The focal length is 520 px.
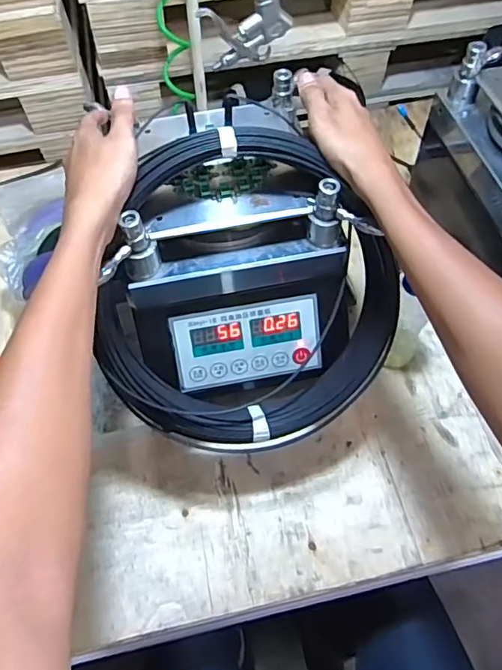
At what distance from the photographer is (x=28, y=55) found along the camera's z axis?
864 millimetres

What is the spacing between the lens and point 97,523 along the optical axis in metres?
0.60

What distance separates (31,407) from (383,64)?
1.02m

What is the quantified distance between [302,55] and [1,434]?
2.969ft

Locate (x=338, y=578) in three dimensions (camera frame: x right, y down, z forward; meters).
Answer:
(0.091, 0.252, 0.572)

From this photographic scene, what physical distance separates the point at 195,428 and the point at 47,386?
0.751ft

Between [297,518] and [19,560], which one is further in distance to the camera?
[297,518]

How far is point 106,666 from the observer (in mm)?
1180

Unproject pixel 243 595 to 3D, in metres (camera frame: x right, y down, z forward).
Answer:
(-0.008, 0.266, 0.564)

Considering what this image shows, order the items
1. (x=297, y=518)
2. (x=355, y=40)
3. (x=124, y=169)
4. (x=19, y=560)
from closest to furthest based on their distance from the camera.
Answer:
(x=19, y=560) → (x=124, y=169) → (x=297, y=518) → (x=355, y=40)

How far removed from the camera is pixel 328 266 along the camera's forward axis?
510 mm

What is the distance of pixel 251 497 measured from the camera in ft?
2.01

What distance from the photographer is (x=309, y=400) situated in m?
0.54

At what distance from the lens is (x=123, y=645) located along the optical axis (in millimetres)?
548

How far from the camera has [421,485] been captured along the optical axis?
618 millimetres

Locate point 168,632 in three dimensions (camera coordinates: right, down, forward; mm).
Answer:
(-83, 297, 553)

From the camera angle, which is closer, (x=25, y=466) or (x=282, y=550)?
(x=25, y=466)

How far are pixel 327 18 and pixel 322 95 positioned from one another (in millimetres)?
699

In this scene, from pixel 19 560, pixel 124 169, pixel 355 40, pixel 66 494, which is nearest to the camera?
pixel 19 560

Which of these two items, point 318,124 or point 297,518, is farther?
point 297,518

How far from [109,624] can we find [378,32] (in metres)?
1.03

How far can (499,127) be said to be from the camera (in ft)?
1.77

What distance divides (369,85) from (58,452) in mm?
1034
